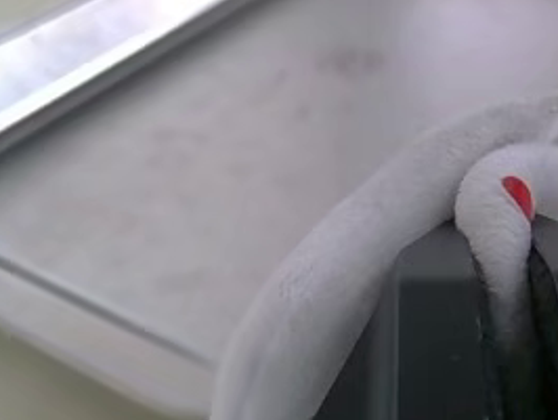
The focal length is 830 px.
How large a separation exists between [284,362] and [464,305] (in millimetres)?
22

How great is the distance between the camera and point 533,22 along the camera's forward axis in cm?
30.1

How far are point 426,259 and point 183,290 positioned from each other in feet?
0.45

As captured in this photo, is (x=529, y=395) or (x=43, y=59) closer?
(x=529, y=395)

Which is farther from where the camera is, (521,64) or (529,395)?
(521,64)

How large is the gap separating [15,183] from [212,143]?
0.06 meters

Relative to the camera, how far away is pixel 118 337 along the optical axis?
167mm

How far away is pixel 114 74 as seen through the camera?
0.31 m

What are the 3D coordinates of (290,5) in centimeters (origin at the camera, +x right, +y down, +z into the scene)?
(0.5, -8.6, 34.5)

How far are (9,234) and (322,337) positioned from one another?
177 millimetres

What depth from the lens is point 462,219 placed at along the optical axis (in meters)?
0.09

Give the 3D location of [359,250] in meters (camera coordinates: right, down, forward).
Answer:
(0.009, 0.004, 0.090)

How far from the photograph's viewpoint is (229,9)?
34.7 centimetres

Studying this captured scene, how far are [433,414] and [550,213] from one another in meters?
0.04

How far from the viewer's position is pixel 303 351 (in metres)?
0.09

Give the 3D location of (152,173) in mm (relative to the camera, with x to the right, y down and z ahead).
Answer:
(-37, -11, 258)

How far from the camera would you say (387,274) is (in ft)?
0.29

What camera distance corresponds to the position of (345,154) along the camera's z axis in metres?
0.25

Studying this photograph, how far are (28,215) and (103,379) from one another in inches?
4.09

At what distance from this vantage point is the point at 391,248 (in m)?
0.09
